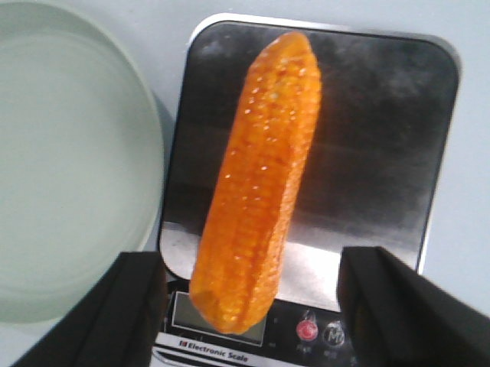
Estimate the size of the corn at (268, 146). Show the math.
Real size ~ 13.5 cm
Edge pixels: (222, 332), (298, 32)
Apparent size = sqrt((298 - 222)**2 + (332 - 32)**2) = 309 px
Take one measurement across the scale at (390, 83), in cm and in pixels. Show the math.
Real size ~ 13.6 cm
Edge pixels: (166, 186), (429, 217)
Apparent size = sqrt((429 - 166)**2 + (217 - 186)**2) = 265 px
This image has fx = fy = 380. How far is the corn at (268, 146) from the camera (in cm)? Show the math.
Depth = focal length * real size / apparent size = 380 * 13.5 / 309 = 16.6 cm
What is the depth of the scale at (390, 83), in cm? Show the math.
Depth = focal length * real size / apparent size = 380 * 13.6 / 265 = 19.5 cm
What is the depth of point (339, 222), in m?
0.19
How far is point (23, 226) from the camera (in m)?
0.25
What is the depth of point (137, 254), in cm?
10.7
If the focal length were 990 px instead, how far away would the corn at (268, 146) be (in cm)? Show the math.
Depth = focal length * real size / apparent size = 990 * 13.5 / 309 = 43.3 cm
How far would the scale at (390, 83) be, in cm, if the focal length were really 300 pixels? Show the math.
Depth = focal length * real size / apparent size = 300 * 13.6 / 265 = 15.4 cm
